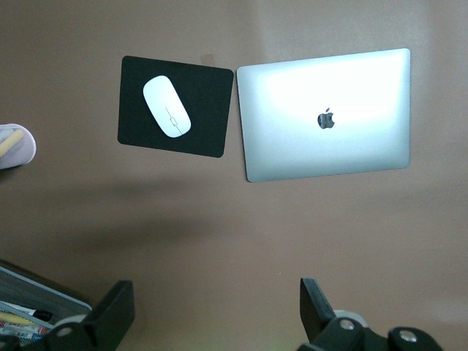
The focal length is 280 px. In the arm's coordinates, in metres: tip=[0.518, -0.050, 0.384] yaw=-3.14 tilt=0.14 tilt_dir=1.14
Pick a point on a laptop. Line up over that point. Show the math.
Laptop: pixel (325, 116)
Where the gripper would land: (242, 168)
Offset right in the picture ≈ 0.153 m
Offset up in the picture ≈ 0.094 m
Picture right, in the arm's axes = (cos(yaw), sin(yaw)) = (cos(-3.14), sin(-3.14)) = (-1.000, -0.002)
Picture up, in the arm's axes = (-sin(yaw), cos(yaw)) = (0.002, -1.000)
Move = offset right × picture right + offset up × picture up = 0.153 × (-1.000, -0.002) + 0.094 × (0.002, -1.000) = (-0.153, -0.094) m
New position = tip + move = (0.518, -0.050) + (-0.153, -0.094) = (0.365, -0.144) m
Distance to move = √((-0.153)² + (-0.094)²) = 0.180 m
Already lined up (within 0.02 m)? 0.180 ≥ 0.02, so no
